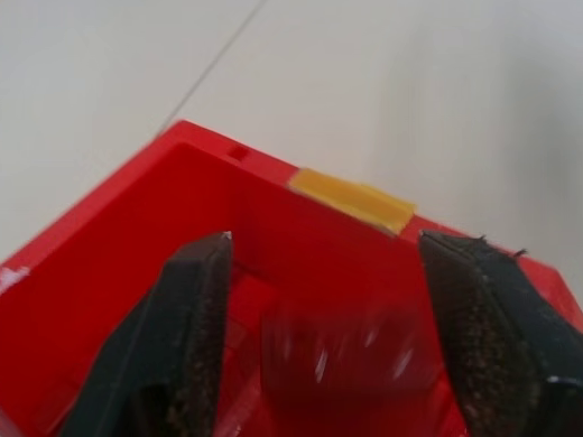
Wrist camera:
[request] Compared with the point at column 178, row 75, is the point at column 150, row 319 farther from the camera? (yes/no)
[reply] No.
[request] the point at column 503, row 123 vs the point at column 256, row 300, which is further away
[reply] The point at column 503, row 123.
[request] Need the farther of the point at column 194, row 92 and the point at column 202, row 265 from the camera.
[reply] The point at column 194, row 92.
[request] Say the depth of the point at column 466, row 248.
[reply] 8.4cm.
[request] Now find how far the point at column 466, row 248 is from the point at column 256, row 300.
[reply] 12.6cm.
